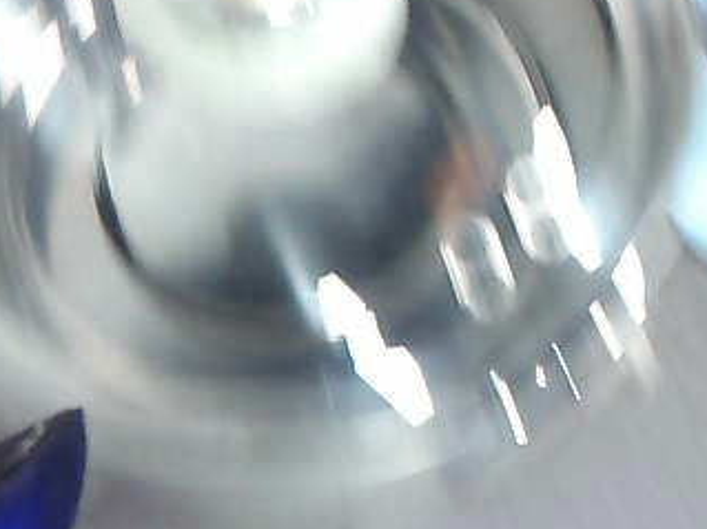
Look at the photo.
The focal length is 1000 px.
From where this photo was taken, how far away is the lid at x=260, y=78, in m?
0.256
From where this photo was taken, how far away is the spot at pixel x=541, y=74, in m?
0.348
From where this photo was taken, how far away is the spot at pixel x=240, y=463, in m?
0.270
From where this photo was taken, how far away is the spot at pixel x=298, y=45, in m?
0.254
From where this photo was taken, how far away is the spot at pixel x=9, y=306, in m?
0.273
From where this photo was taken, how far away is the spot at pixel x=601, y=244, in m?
0.272
